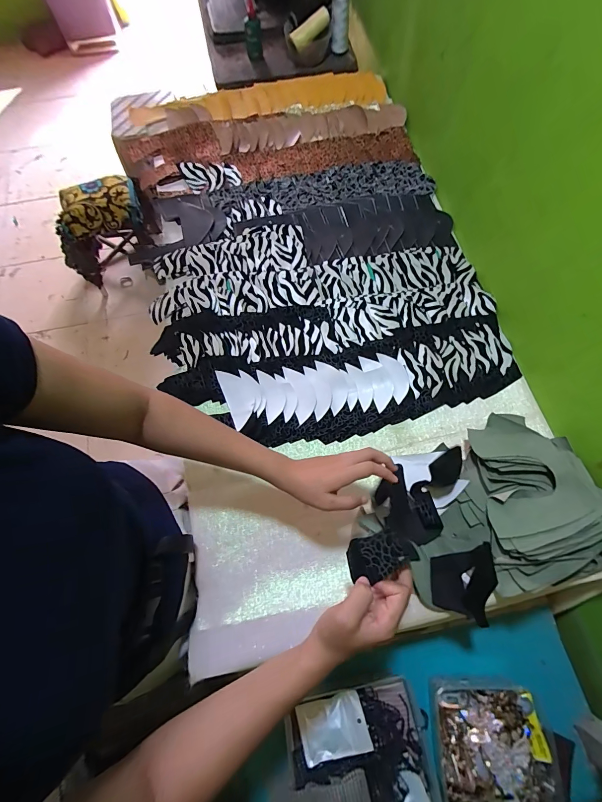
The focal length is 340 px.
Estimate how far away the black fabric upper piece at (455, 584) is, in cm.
46.8
